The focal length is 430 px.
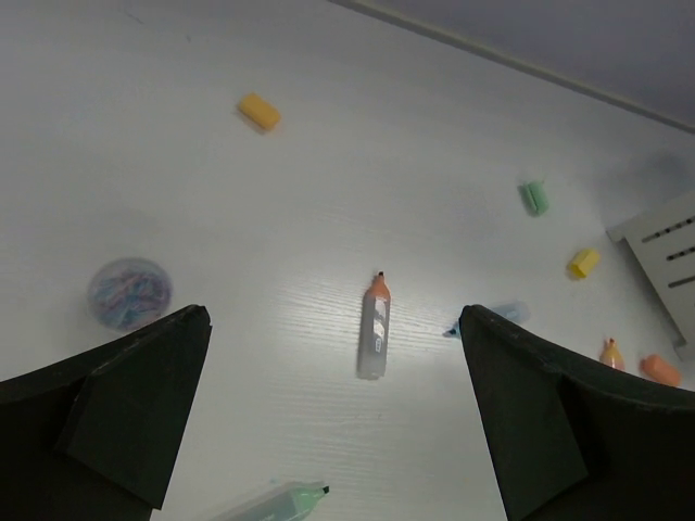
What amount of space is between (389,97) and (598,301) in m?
0.36

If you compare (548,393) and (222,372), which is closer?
(548,393)

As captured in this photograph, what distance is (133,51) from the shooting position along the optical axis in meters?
0.43

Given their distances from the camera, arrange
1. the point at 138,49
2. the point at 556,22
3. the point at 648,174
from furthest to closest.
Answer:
the point at 648,174
the point at 556,22
the point at 138,49

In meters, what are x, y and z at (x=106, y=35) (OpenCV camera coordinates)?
(-0.247, -0.234, 0.425)

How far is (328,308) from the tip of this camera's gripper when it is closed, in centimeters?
25.0

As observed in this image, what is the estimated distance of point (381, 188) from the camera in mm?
467

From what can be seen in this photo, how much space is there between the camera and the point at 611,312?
1.681 ft

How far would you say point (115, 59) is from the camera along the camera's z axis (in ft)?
1.37

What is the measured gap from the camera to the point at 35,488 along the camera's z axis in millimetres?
71

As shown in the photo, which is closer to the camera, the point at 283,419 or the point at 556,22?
the point at 283,419

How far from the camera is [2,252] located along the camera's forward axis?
1.074ft

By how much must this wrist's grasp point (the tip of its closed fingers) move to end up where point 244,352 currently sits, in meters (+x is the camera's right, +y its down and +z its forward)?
(-0.084, 0.056, 0.211)

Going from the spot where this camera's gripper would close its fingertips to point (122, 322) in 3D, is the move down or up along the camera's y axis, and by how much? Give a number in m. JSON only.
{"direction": "down", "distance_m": 0.024}

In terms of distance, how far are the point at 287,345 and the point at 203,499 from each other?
13.2 cm

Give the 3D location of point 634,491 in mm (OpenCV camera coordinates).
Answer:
(43, 34, 63)

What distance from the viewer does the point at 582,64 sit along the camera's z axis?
0.66 m

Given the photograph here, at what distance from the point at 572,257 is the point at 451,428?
27.5 centimetres

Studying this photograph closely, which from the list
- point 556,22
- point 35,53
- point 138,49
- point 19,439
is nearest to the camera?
point 19,439

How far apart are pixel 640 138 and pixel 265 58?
58.7cm

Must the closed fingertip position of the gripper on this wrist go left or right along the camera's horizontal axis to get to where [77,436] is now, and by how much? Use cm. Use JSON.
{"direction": "left", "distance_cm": 4.6}

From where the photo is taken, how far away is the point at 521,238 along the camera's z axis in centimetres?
50.8

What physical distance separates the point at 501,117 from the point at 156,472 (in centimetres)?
58.8

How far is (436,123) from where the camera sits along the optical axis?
530 millimetres

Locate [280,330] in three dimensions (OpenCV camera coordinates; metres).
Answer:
(-0.062, 0.056, 0.376)

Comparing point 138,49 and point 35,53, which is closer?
point 35,53

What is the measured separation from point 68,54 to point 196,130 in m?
0.14
